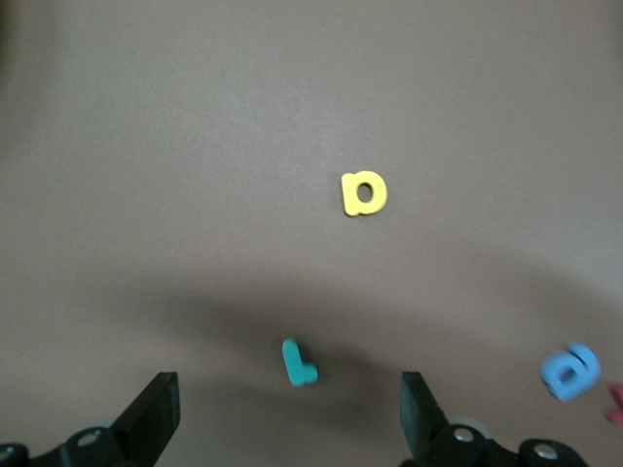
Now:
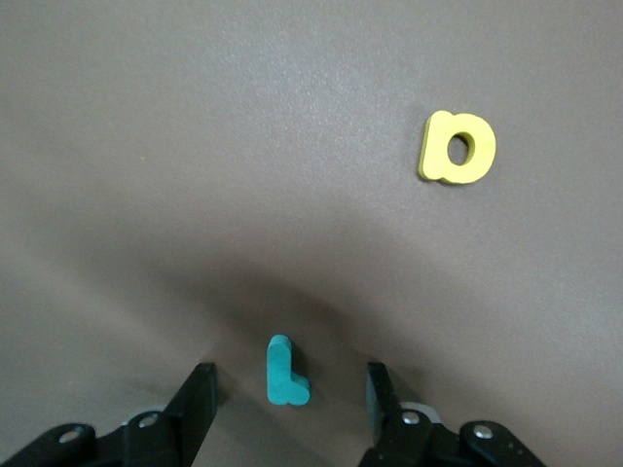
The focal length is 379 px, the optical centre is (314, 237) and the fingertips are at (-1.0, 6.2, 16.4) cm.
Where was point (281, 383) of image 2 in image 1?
[297, 370]
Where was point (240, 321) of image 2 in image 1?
[260, 328]
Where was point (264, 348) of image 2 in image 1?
[280, 348]
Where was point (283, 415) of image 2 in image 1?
[304, 393]
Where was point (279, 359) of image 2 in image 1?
[292, 355]
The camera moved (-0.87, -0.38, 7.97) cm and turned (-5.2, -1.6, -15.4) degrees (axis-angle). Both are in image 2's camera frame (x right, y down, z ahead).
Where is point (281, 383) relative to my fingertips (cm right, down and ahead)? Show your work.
In image 1: (297, 370)
Lens distortion: small
Without the rotation = (297, 370) rotated by (5.2, 1.6, 15.4) degrees = (279, 325)
Disparity in y = 325 - 383 = -58 px
Pixels from centre = 325 - 237 = 88 px
Depth = (focal length · move down - pixels from centre · move ahead) / disparity = (379 · (-0.38) - 88 · 7.97) / (-58) = (-144.02 - 701.36) / (-58) = -845.38 / (-58) = 14.6 cm
Right of the camera = (x - centre x) · depth / focal length = (281 - 314) · 14.6 / 379 = -1.3 cm
Down from the camera = (y - centre y) · depth / focal length = (383 - 237) · 14.6 / 379 = 5.6 cm
Offset = (right, down, depth) - fingertips = (-1.3, 5.6, 14.6) - (-1.0, 6.2, 16.4) = (-0.3, -0.6, -1.8) cm
Between the fingers? yes
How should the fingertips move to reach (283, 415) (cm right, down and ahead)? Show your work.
In image 1: (304, 393)
Lens distortion: small
Without the rotation = (304, 393) rotated by (5.2, 1.6, 15.4) degrees = (279, 348)
Disparity in y = 348 - 415 = -67 px
Pixels from centre = 348 - 237 = 111 px
Depth = (focal length · move down - pixels from centre · move ahead) / disparity = (379 · (-0.38) - 111 · 7.97) / (-67) = (-144.02 - 884.67) / (-67) = -1028.69 / (-67) = 15.4 cm
Right of the camera = (x - centre x) · depth / focal length = (283 - 314) · 15.4 / 379 = -1.3 cm
Down from the camera = (y - centre y) · depth / focal length = (415 - 237) · 15.4 / 379 = 7.2 cm
Offset = (right, down, depth) - fingertips = (-1.3, 7.2, 15.4) - (-1.0, 6.2, 16.4) = (-0.3, 1.0, -1.0) cm
Between the fingers? yes
